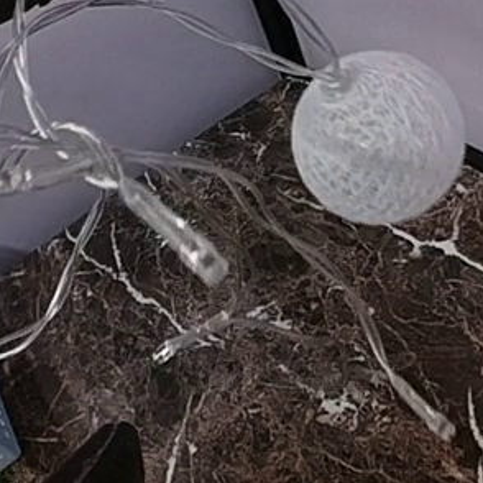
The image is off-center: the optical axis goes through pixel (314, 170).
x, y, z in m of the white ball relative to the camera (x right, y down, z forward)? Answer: (0.017, -0.008, 0.147)
